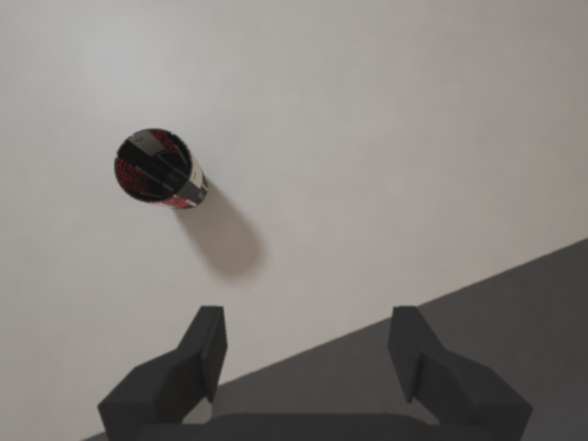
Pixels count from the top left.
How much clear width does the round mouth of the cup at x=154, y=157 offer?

0.052 metres

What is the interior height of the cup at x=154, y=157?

0.082 metres

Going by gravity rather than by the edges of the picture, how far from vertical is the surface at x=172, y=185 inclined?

90 deg

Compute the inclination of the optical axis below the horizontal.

84 deg

